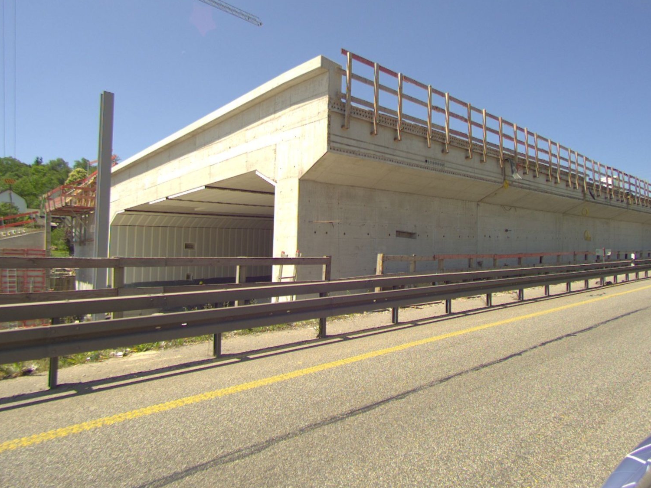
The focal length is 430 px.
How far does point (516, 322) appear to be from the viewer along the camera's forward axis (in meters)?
8.77

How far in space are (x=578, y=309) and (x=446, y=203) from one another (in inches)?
291

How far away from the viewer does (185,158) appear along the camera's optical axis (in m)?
17.2

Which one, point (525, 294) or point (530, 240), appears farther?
point (530, 240)

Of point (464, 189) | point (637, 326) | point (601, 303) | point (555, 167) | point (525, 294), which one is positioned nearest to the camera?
point (637, 326)

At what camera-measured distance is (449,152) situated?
603 inches

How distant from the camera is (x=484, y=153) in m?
17.1

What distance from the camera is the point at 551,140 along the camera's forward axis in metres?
21.5

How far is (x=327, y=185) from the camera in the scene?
12.7 metres

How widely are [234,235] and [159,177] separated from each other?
11.2 metres

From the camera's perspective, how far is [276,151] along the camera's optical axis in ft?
42.0

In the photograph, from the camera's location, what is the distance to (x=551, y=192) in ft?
71.2

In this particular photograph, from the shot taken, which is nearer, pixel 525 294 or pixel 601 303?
pixel 601 303

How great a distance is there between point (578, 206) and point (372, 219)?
17.7 metres

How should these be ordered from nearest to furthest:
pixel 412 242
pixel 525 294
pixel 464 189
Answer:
pixel 525 294, pixel 412 242, pixel 464 189

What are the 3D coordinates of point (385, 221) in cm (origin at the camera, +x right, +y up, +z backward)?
(199, 74, -1469)

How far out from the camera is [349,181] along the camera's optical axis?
43.5 feet

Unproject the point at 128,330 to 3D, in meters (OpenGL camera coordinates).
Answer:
(-10.45, -4.39, -22.14)

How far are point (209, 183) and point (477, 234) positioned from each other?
11352 millimetres

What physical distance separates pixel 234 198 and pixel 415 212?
26.3 ft

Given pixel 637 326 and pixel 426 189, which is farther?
pixel 426 189

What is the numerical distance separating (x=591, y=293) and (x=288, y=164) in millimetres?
10479

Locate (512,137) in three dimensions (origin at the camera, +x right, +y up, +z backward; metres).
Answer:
(7.82, 4.30, -18.72)
